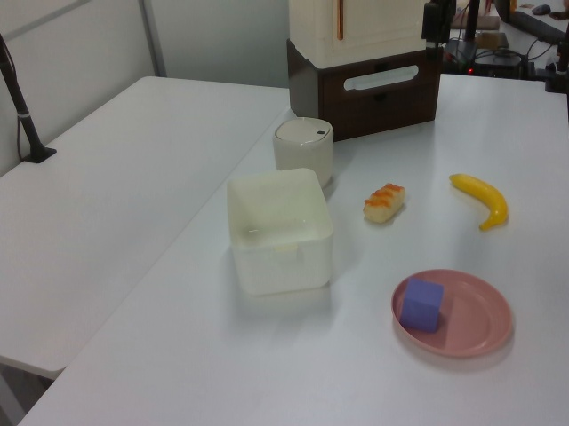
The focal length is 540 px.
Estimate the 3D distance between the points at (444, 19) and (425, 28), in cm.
4.4
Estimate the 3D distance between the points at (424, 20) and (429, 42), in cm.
4.4
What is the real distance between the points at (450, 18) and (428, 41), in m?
0.097
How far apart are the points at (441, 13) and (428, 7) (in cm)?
4.3
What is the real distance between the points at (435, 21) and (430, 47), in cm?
5.4
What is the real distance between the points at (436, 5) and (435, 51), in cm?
8.5
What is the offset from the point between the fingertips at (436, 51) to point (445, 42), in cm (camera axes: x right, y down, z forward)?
2.5, -2.5, 2.7
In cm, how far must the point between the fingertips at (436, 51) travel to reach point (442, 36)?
4.6
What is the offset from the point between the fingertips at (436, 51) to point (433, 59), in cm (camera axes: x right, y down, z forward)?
-1.7, 2.7, -3.7
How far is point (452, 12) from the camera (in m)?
0.997
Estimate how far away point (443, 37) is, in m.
1.048
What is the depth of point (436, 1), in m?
0.938
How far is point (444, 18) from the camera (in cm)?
95.1
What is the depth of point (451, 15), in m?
1.006
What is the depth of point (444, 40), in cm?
104.9
